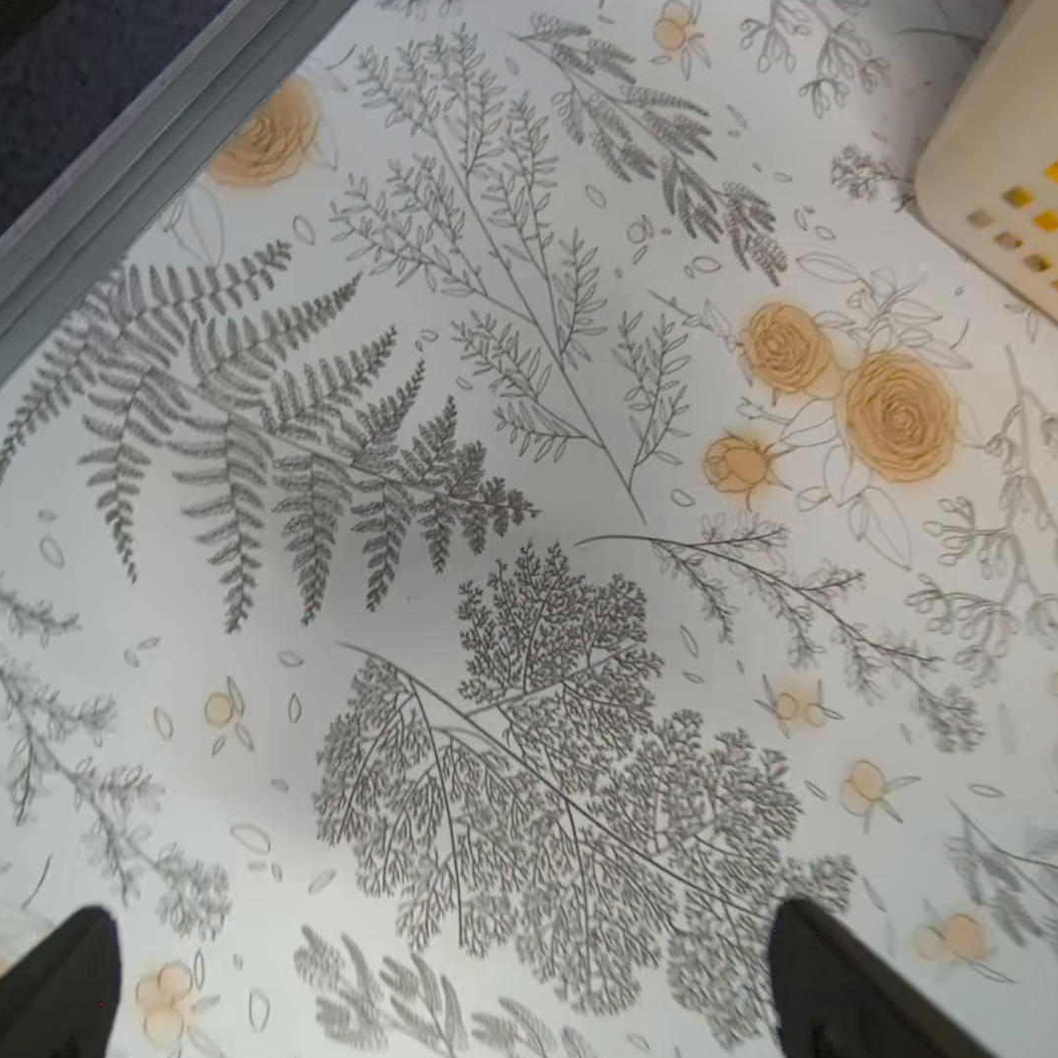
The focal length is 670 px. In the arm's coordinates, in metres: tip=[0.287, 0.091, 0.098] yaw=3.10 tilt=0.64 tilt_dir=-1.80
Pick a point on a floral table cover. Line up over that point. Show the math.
Floral table cover: pixel (541, 562)
Going straight down, the gripper lands at: (394, 811)
Gap right in the picture ~ 0.041 m
Gap up in the picture ~ 0.063 m
Picture right, in the arm's axes = (cos(yaw), sin(yaw)) = (cos(3.10), sin(3.10)) = (-0.999, 0.042)
Picture up, in the arm's axes = (-sin(yaw), cos(yaw)) = (-0.042, -0.999)
Move = gap right * picture right + gap up * picture up = 0.041 * (-0.999, 0.042) + 0.063 * (-0.042, -0.999) = (-0.044, -0.061) m
Target = tip + move = (0.287, 0.091) + (-0.044, -0.061) = (0.243, 0.030) m
Length of the move = sqrt((-0.044)**2 + (-0.061)**2) = 0.075 m
Lined up to begin with (within 0.02 m)? 0.075 >= 0.02, so no
